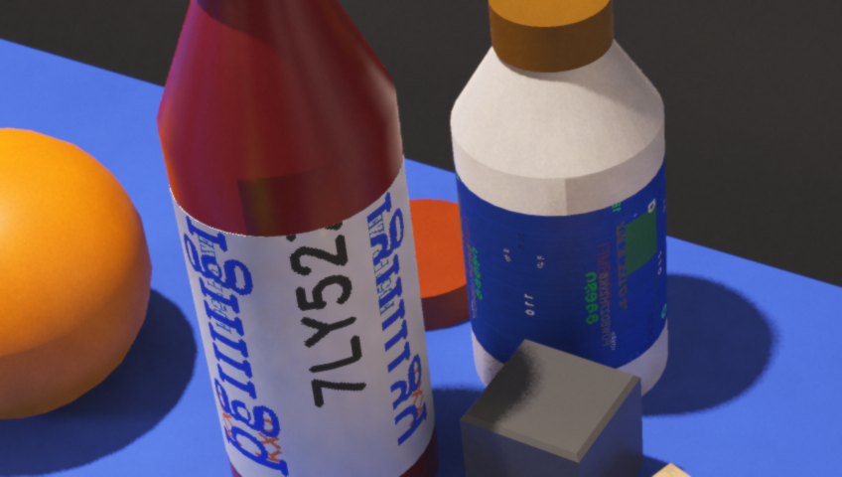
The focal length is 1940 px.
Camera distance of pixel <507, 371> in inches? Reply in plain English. Around 19.2 inches.
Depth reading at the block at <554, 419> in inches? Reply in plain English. Its depth is about 18.6 inches.
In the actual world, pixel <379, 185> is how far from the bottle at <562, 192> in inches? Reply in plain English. Somewhere around 2.2 inches.
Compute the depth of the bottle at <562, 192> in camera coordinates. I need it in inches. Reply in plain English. Somewhere near 18.6 inches.
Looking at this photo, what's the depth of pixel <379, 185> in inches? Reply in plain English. It's 17.2 inches away.
